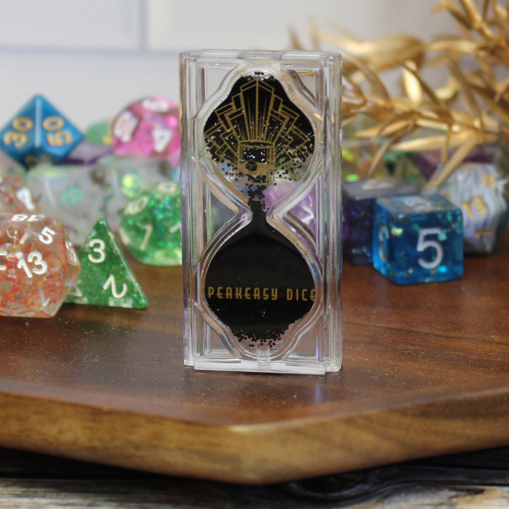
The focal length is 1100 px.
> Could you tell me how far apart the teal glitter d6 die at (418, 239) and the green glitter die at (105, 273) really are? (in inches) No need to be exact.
3 in
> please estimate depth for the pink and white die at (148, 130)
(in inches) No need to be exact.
11 in
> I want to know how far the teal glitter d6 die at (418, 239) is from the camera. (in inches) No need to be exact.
9 in
